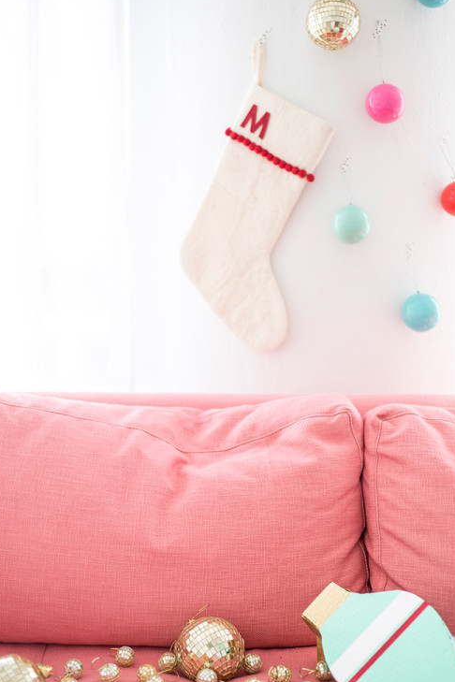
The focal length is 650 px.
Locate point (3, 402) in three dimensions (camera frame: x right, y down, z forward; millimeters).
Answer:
(-401, 111, 1176)

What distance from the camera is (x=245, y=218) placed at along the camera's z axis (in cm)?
171

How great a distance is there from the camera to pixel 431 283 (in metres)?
1.71

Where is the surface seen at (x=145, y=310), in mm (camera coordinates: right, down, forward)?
(-244, -92, 1951)

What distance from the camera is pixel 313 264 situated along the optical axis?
1.71 m

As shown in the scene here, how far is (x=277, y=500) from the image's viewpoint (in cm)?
107

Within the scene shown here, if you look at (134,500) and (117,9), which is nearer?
(134,500)

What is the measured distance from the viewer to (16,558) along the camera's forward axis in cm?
103

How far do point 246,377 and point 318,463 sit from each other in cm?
67

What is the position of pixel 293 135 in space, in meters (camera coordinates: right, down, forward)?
(0.17, -0.53, 1.67)

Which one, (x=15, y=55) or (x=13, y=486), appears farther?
(x=15, y=55)

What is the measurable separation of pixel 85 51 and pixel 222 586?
1.46 m

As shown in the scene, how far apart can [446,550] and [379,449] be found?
0.19m

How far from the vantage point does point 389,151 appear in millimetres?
1685

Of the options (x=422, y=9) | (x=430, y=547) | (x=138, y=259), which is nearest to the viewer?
(x=430, y=547)

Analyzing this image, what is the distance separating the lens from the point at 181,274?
1.80m

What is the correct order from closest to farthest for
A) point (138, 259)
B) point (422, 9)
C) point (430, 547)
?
point (430, 547)
point (422, 9)
point (138, 259)

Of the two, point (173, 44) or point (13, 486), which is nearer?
point (13, 486)

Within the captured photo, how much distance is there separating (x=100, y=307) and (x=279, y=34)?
0.87 metres

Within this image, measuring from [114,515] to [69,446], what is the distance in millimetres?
146

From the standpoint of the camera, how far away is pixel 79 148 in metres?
1.83

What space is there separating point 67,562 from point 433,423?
664 millimetres

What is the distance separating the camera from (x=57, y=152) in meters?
1.82
